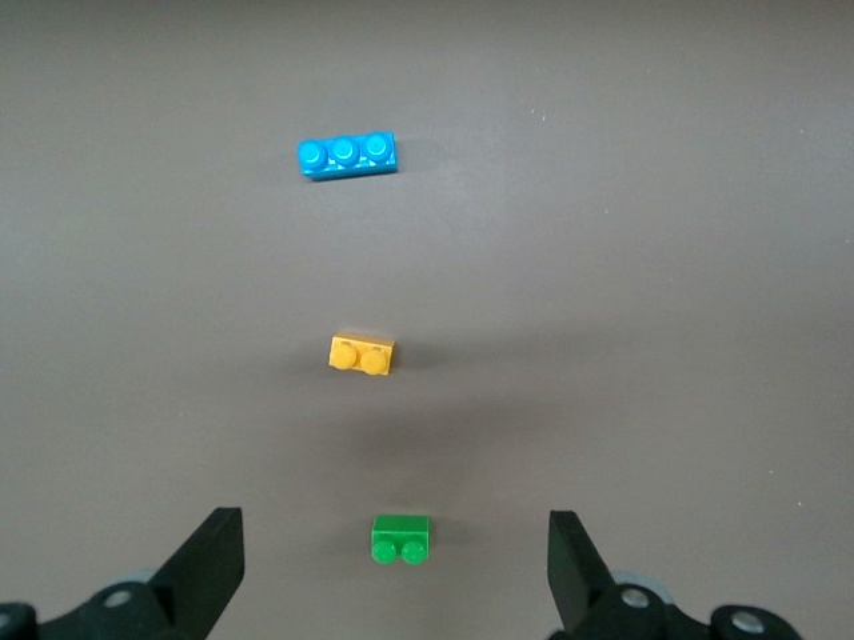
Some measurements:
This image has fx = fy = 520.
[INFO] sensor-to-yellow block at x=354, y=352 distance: 21in.
